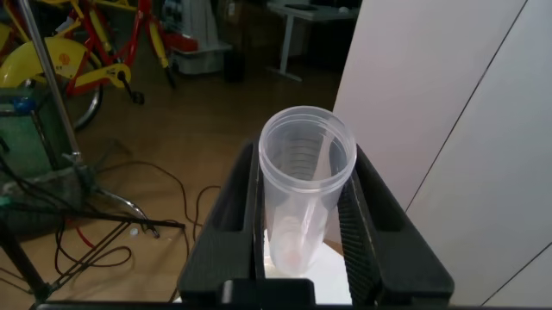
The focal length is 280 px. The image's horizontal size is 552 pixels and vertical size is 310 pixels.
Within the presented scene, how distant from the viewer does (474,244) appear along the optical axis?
1.021m

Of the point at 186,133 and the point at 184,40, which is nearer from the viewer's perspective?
the point at 186,133

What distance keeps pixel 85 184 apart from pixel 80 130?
940 mm

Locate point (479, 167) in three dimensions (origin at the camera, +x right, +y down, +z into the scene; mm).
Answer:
(683, 44, 902)

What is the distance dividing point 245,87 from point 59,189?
2.050 m

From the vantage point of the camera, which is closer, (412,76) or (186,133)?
(412,76)

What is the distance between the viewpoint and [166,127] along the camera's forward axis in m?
2.194

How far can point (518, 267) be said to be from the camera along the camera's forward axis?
3.149ft

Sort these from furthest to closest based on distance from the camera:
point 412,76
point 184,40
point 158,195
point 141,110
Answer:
1. point 184,40
2. point 141,110
3. point 158,195
4. point 412,76

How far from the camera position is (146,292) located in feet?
3.739

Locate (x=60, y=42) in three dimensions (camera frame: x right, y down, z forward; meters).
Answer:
(-1.225, -0.650, 1.608)

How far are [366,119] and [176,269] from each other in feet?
3.362

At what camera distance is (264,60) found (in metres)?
3.537

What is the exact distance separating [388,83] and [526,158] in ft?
1.494

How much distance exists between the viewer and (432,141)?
3.077 feet

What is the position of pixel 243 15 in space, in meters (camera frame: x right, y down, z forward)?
(-0.304, -1.552, 3.096)

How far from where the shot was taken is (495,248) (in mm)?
981

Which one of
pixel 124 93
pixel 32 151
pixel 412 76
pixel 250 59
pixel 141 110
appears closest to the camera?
pixel 412 76

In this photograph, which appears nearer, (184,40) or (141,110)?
(141,110)

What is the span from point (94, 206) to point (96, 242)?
0.239 metres

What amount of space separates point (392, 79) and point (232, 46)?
2.725 metres

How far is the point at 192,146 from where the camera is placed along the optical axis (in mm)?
2032

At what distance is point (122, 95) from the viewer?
258.2 cm
